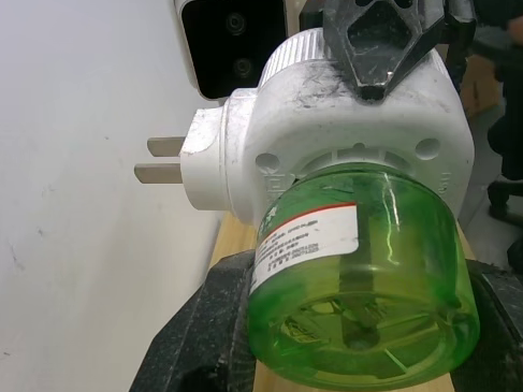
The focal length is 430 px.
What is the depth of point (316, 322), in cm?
7.2
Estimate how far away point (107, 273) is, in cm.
30.9
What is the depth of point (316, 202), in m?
0.077
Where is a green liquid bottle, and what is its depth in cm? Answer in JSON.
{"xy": [362, 306], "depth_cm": 6.7}
